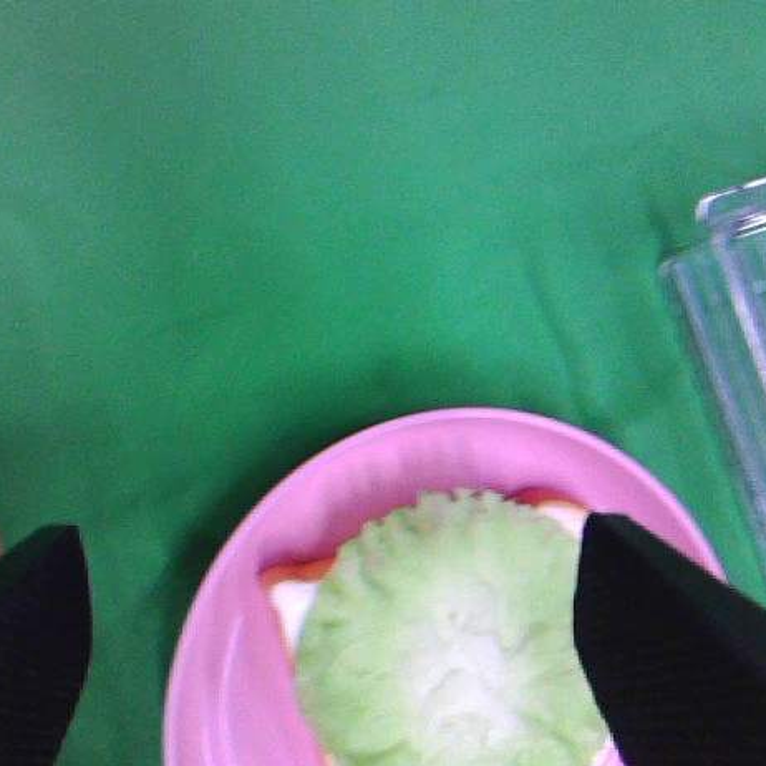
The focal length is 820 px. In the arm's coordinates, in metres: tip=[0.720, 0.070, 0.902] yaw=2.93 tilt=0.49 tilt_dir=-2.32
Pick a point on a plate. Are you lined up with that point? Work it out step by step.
Plate: at (237, 738)
Where the gripper would land: (186, 474)
Gap right in the image ≈ 0.018 m
Gap up in the image ≈ -0.086 m
Image right, in the arm's axes = (cos(yaw), sin(yaw)) = (cos(2.93), sin(2.93)) = (-0.978, 0.210)
Image up, in the arm's axes = (-sin(yaw), cos(yaw)) = (-0.210, -0.978)
Move = gap right · image right + gap up · image up = 0.018 · (-0.978, 0.210) + (-0.086) · (-0.210, -0.978) = (0.000, 0.088) m
Target = tip + move = (0.720, 0.070) + (0.000, 0.088) = (0.720, 0.158) m
Length of the move = √(0.000² + 0.088²) = 0.088 m
Lined up (within 0.02 m)? 0.088 ≥ 0.02, so no
